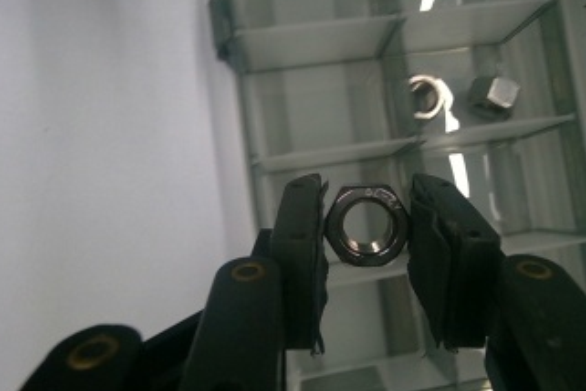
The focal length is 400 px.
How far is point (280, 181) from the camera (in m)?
0.187
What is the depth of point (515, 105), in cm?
19.8
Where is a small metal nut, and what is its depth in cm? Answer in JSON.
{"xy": [495, 92], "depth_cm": 17.8}
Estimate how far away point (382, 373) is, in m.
0.171
